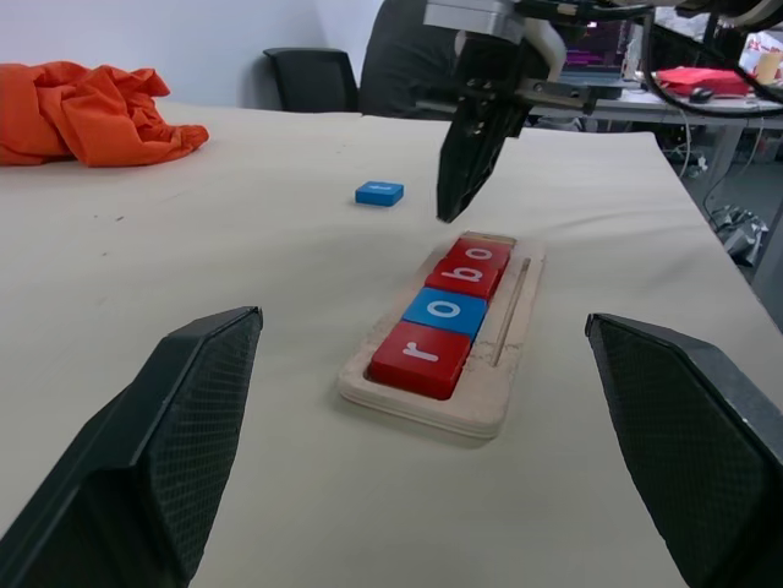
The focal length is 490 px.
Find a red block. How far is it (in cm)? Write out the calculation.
Position in the image: (420, 360)
Endpoints: (379, 347), (460, 370)
Size in the image = √((460 - 379)² + (370 - 347)²) = 84 px
Actual size ≈ 3.0 cm
Depth = focal length × actual size / size in the image = 490 × 3.0 / 84 = 17.5 cm
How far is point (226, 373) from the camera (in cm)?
8.0
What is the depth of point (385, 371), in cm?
16.9
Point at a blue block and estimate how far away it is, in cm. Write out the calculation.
Position in the image: (438, 309)
Endpoints: (413, 301), (481, 321)
Size in the image = √((481 - 413)² + (321 - 301)²) = 71 px
Actual size ≈ 3.0 cm
Depth = focal length × actual size / size in the image = 490 × 3.0 / 71 = 20.7 cm
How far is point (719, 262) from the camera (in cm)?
28.7
